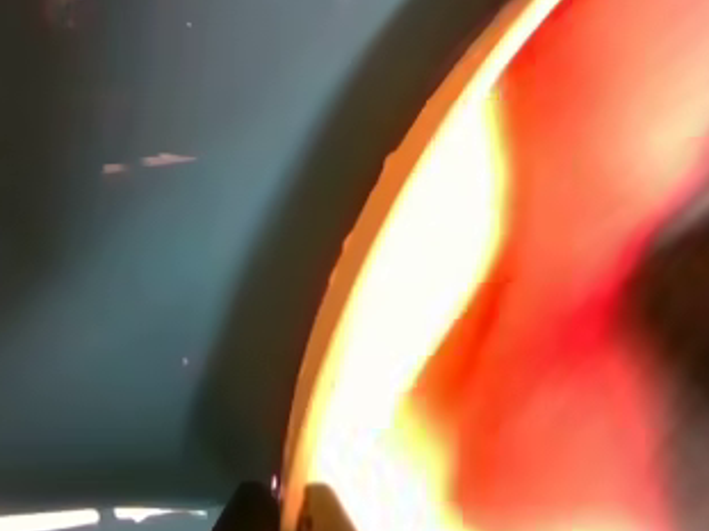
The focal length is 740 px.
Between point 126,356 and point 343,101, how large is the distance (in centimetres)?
4.2

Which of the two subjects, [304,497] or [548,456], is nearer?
[304,497]

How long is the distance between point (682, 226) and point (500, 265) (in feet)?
0.106

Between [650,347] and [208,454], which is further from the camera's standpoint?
[650,347]

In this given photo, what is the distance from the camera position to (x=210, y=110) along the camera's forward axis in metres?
0.085

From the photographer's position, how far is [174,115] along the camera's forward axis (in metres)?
0.083

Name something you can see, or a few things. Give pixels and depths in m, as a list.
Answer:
- plate [552, 279]: 0.111 m

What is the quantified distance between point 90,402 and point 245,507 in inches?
0.95

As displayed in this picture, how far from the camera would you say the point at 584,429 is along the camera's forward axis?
0.122 metres

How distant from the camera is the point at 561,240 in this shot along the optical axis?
0.110 meters

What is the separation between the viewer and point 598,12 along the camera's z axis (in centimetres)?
10.1

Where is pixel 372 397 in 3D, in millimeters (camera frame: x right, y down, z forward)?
(2, 18, 105)

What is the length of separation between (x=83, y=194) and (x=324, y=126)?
0.030 m

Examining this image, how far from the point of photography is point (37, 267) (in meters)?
0.083

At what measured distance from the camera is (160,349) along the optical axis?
92 mm

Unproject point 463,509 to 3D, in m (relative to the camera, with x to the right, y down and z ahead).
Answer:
(0.017, 0.038, 0.117)

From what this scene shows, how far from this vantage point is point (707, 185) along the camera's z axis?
0.118m
